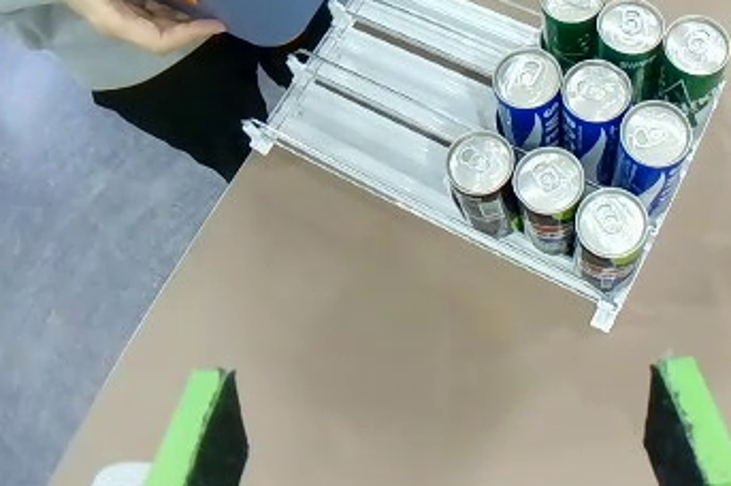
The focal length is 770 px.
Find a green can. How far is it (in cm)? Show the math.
Pixel: (629, 26)
Edges: (597, 50), (661, 50)
Apparent size = 661 - 597 = 64 px
True size ~ 4.9 cm
Distance = focal length * true size / apparent size = 770 * 4.9 / 64 = 59.0 cm
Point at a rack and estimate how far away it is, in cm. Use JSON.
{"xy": [393, 86], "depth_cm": 73.2}
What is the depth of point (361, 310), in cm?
65.6
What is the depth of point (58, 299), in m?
1.656
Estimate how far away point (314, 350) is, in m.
0.647
